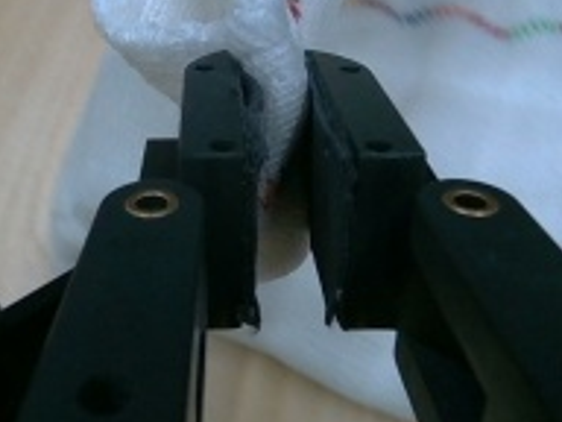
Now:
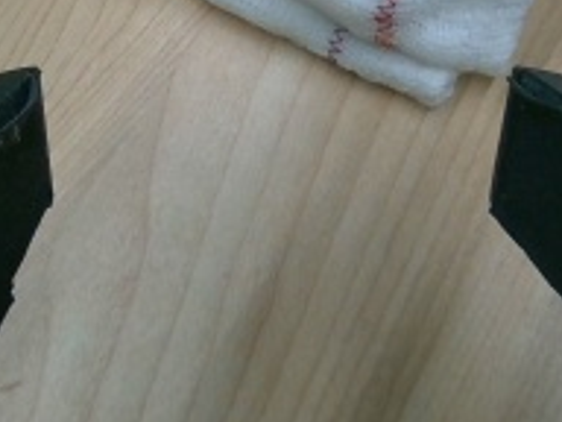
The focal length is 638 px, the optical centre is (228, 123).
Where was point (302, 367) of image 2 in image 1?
out of view
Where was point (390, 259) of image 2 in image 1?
out of view
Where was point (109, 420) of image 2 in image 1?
out of view
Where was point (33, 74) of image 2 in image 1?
on the gripper
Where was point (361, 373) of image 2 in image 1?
out of view
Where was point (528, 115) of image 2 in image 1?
on the gripper
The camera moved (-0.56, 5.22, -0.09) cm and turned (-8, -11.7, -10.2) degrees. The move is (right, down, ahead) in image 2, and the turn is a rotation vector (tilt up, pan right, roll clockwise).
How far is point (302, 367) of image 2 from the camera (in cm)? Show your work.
Same point in image 1: out of view, so can't triangulate
Depth ≈ 13.2 cm
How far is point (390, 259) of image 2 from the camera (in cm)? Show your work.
Same point in image 1: out of view, so can't triangulate
Depth ≈ 13.8 cm
